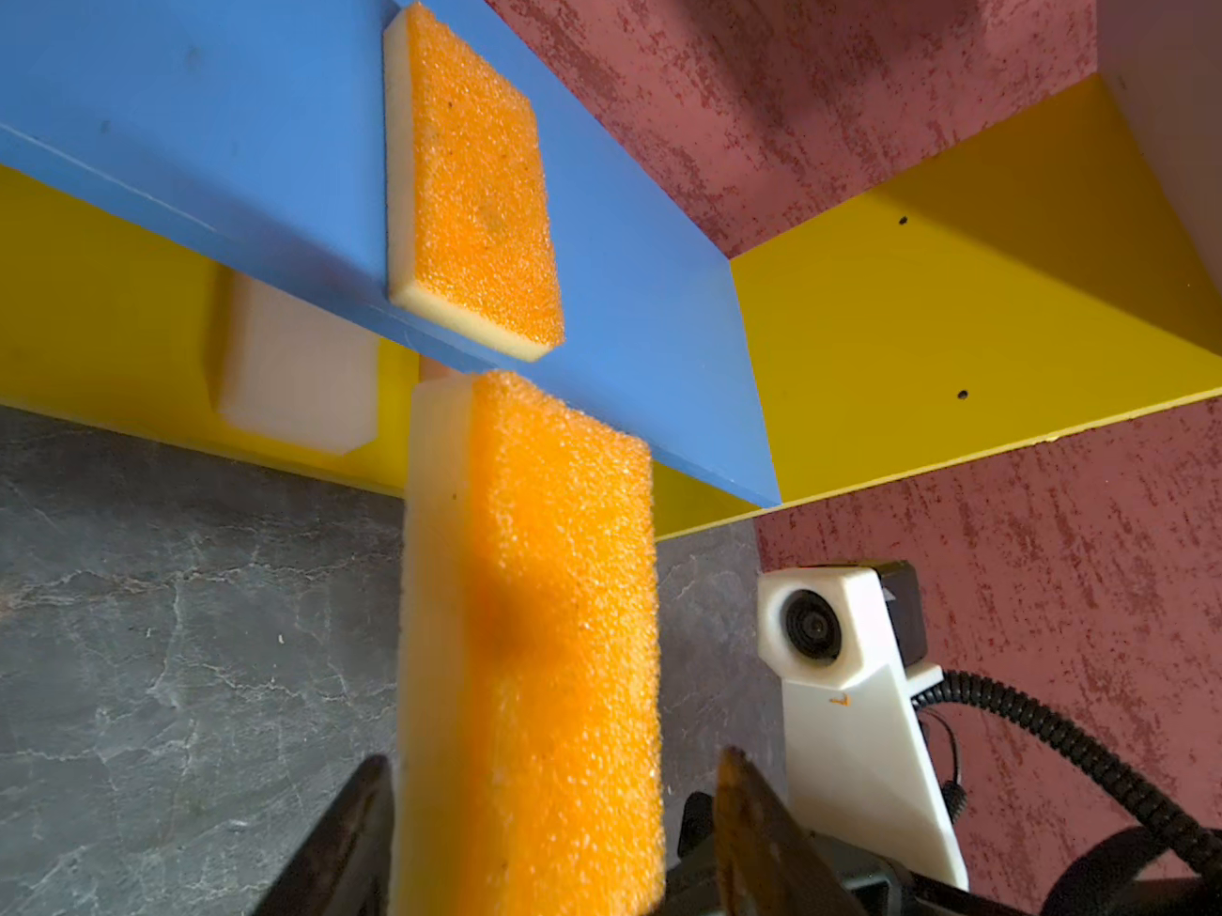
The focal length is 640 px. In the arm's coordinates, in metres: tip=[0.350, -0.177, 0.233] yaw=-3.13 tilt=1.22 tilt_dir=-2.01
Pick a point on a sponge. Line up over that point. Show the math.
Sponge: at (471, 257)
Spot straight below the gripper: (477, 795)
Offset right in the image: about 0.023 m
Offset up in the image: about 0.153 m
Image right, in the arm's axes = (cos(yaw), sin(yaw)) = (cos(-3.13), sin(-3.13)) = (-1.000, -0.012)
Image up, in the arm's axes = (-sin(yaw), cos(yaw)) = (0.012, -1.000)
Move = offset right * image right + offset up * image up = 0.023 * (-1.000, -0.012) + 0.153 * (0.012, -1.000) = (-0.021, -0.153) m
Goal = tip + move = (0.350, -0.177) + (-0.021, -0.153) = (0.329, -0.330) m
Length of the move = sqrt((-0.021)^2 + (-0.153)^2) = 0.154 m
Already lined up (within 0.02 m)? 0.154 >= 0.02, so no
